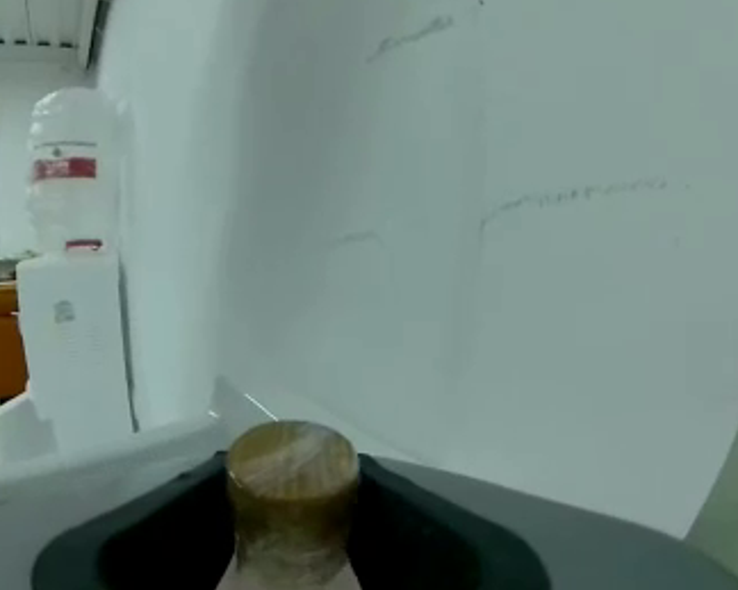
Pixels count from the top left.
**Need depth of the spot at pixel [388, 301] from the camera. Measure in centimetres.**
16.3 centimetres.

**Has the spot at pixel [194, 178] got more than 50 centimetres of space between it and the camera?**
No

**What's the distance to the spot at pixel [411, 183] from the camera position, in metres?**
Approximately 0.149 metres.

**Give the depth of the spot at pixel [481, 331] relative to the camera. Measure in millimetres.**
I'd estimate 133 millimetres.

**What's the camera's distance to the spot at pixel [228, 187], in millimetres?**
Depth: 273 millimetres.

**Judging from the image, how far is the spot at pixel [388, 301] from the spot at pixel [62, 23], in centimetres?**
Around 388.7 centimetres, point to point.

